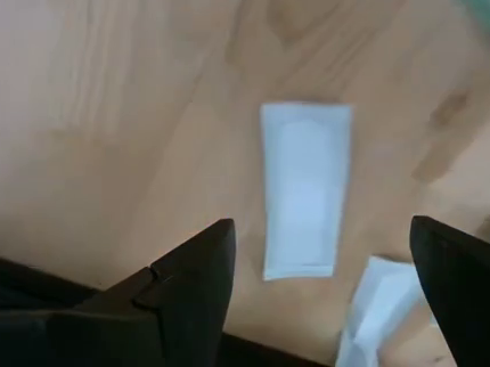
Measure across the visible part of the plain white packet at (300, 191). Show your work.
Physical size ~ 3.3 cm
Opposite edges: (266, 191), (345, 191)
Size in pixels = 345 - 266 = 79 px
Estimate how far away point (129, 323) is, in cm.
5.1
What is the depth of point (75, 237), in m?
0.161
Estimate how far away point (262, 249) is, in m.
0.169
